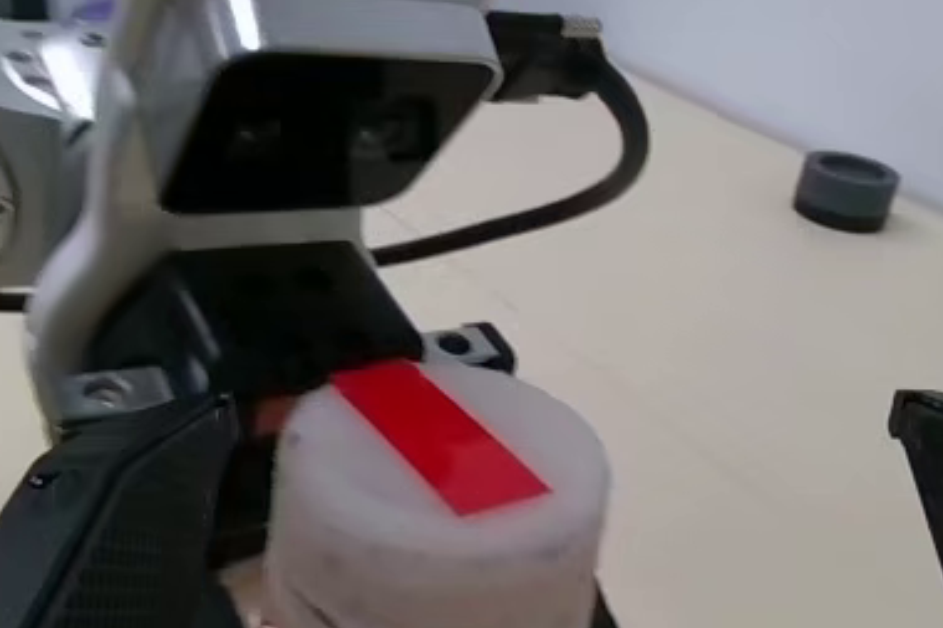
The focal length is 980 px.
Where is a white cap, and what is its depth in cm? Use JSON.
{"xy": [420, 604], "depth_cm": 10.2}
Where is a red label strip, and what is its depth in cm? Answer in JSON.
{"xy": [470, 467], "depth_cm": 11.2}
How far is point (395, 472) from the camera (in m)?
0.11
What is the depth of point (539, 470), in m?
0.11
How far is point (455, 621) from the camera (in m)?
0.10
